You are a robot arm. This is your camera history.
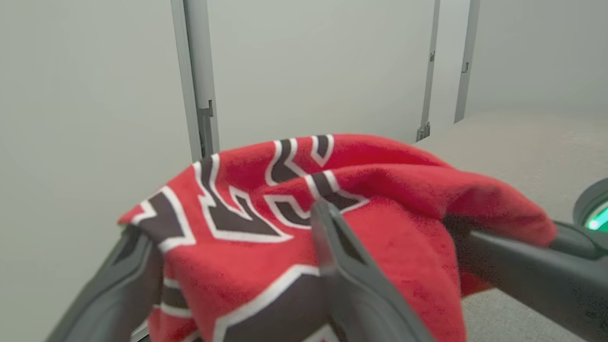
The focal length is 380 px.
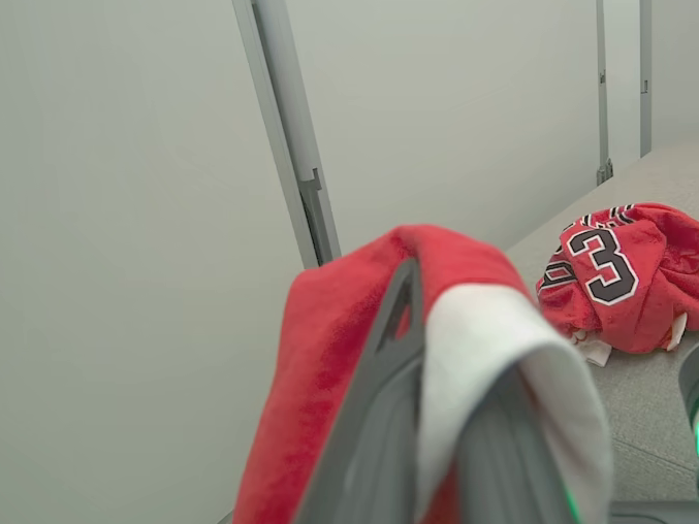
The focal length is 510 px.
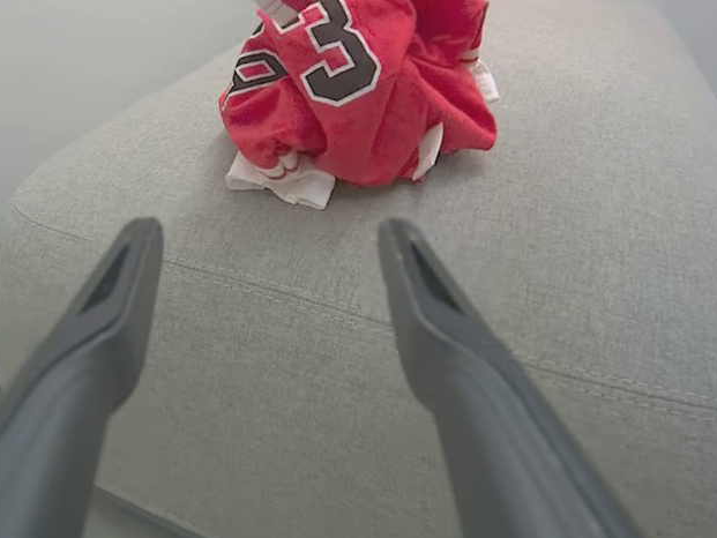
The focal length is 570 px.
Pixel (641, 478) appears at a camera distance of 0.274 m.
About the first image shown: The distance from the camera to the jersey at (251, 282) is 0.086 m.
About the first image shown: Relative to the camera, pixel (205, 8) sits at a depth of 0.684 m.
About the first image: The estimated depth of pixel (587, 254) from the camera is 0.129 m.
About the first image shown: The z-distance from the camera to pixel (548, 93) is 1.299 m.
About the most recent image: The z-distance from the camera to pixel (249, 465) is 0.350 m.
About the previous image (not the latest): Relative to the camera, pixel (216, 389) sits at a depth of 0.737 m.
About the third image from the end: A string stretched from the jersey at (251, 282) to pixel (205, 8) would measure 0.703 m.
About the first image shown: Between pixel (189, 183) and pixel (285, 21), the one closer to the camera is pixel (189, 183).
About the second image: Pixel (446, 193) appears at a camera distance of 0.987 m.
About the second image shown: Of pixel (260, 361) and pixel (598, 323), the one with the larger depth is pixel (260, 361).
